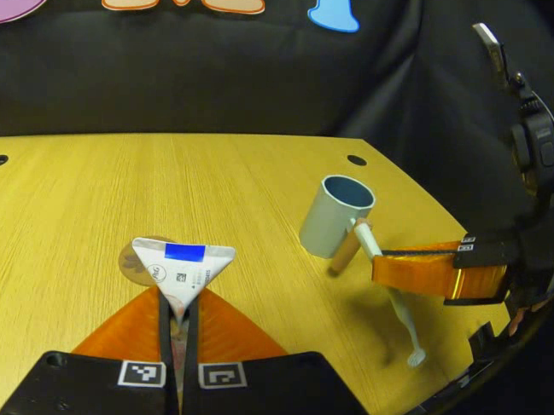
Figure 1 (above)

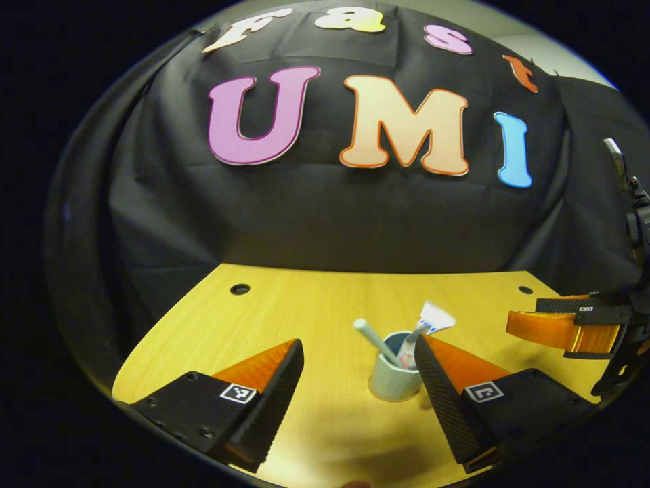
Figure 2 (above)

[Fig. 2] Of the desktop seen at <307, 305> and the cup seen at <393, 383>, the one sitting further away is the desktop.
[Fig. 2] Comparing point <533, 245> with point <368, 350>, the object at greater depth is point <533, 245>.
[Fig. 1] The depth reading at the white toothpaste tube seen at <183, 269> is 13.0 cm.
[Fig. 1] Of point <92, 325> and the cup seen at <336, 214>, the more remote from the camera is the cup seen at <336, 214>.
